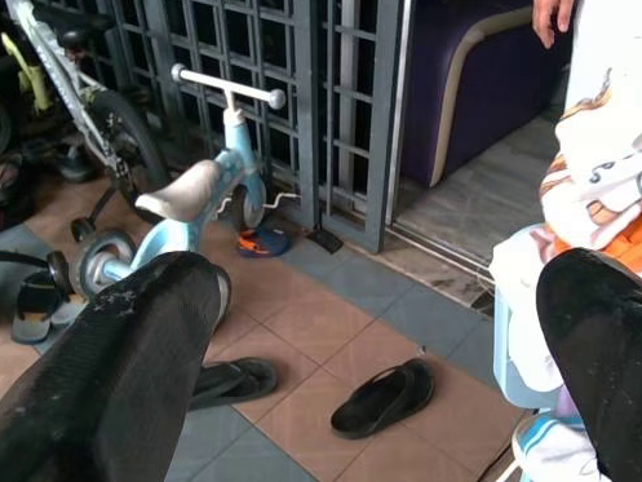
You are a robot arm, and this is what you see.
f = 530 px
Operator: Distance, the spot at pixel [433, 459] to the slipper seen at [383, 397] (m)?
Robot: 0.140 m
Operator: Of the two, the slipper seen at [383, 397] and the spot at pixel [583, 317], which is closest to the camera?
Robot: the spot at pixel [583, 317]
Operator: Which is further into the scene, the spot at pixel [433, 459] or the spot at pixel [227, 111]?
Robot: the spot at pixel [227, 111]
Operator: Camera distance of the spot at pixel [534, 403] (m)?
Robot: 0.420 m
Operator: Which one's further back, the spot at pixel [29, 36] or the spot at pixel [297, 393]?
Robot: the spot at pixel [29, 36]
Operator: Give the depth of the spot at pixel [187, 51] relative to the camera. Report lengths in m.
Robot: 1.489 m
